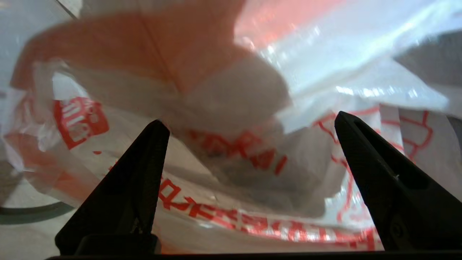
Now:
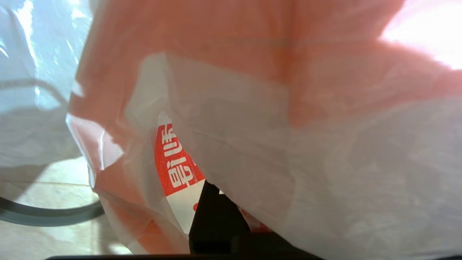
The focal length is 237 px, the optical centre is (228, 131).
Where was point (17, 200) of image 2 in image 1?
[4, 205]
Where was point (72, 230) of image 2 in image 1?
[61, 223]
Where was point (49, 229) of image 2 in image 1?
[38, 225]
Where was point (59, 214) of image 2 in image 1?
[44, 209]
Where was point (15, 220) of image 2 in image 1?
[5, 223]
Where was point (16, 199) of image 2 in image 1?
[3, 204]
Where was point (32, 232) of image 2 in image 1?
[25, 231]
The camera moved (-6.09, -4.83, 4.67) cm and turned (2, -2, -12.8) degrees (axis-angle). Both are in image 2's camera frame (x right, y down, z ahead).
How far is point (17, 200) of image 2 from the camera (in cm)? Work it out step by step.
Same point in image 1: (4, 205)
Lens distortion: small
With the camera's turn undone = (4, 205) rotated by (-2, 2, 12.8) degrees = (6, 162)
Parallax in y = 162 − 200 = -38 px
Pixels from centre = 162 − 131 = 31 px
Depth = (focal length × move down − pixels from centre × move ahead) ÷ parallax = (237 × (-4.83) − 31 × 4.67) ÷ (-38) = (-1144.71 − 144.77) ÷ (-38) = -1289.48 ÷ (-38) = 33.9 cm
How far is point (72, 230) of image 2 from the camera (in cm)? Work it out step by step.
Same point in image 1: (61, 223)
Lens distortion: small
With the camera's turn undone = (61, 223) rotated by (-2, 2, 12.8) degrees = (55, 192)
Parallax in y = 192 − 230 = -38 px
Pixels from centre = 192 − 131 = 61 px
Depth = (focal length × move down − pixels from centre × move ahead) ÷ parallax = (237 × (-4.83) − 61 × 4.67) ÷ (-38) = (-1144.71 − 284.87) ÷ (-38) = -1429.58 ÷ (-38) = 37.6 cm
